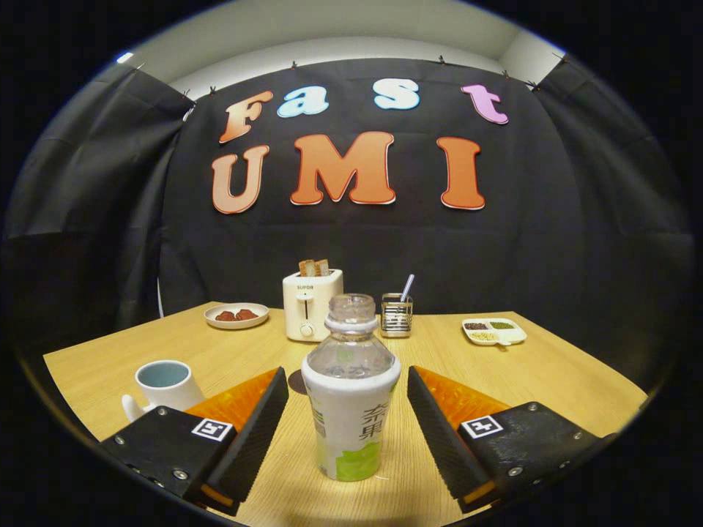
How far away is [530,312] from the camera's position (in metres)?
0.672

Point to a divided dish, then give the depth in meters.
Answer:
[494,331], 0.467 meters

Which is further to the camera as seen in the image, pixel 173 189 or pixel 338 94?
pixel 173 189

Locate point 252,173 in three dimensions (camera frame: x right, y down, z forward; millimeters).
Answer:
(-385, -410, 823)

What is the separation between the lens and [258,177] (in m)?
0.819

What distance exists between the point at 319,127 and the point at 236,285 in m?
0.770

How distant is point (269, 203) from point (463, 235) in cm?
67.2

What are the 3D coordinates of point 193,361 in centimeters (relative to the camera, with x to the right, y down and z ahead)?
(-29.6, 20.7, 34.3)

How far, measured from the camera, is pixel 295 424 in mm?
215

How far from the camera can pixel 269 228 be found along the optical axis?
2.660ft

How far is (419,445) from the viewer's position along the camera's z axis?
17.7cm

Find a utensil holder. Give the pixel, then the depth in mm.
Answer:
[397,315], 534 mm

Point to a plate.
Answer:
(236, 315)

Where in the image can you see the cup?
(164, 381)

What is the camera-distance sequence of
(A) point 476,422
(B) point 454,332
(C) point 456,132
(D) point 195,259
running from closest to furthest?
(A) point 476,422 → (B) point 454,332 → (C) point 456,132 → (D) point 195,259

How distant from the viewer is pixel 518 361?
1.113 feet

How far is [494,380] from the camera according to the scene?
29.5 centimetres

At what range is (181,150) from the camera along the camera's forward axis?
0.926 m

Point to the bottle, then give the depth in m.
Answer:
(350,396), 0.113 m

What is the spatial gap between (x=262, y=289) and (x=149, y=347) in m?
0.500

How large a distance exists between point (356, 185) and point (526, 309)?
0.777 metres

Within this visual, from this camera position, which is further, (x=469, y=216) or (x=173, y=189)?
(x=173, y=189)

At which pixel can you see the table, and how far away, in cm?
(532, 374), 28.6 cm
